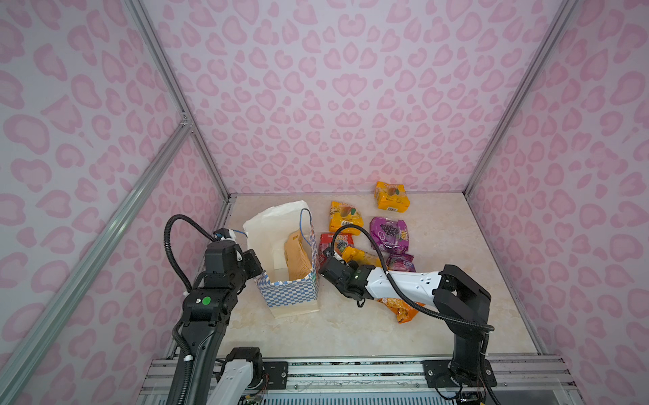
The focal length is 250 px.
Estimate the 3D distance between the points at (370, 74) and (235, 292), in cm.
79.5
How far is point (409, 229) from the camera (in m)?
1.10
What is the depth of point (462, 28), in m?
0.76
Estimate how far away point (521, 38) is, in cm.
78.0
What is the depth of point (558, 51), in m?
0.77
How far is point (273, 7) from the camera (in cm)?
72.2
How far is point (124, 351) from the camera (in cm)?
67.7
